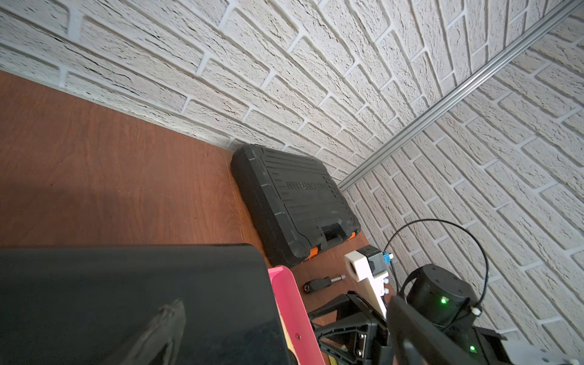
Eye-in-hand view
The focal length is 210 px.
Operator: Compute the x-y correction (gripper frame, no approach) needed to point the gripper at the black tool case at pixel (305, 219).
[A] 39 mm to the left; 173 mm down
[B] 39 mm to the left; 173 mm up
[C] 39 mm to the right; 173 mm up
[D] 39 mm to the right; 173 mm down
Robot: D
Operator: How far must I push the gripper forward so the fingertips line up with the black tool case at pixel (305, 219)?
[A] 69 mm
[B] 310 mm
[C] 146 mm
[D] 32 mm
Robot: B
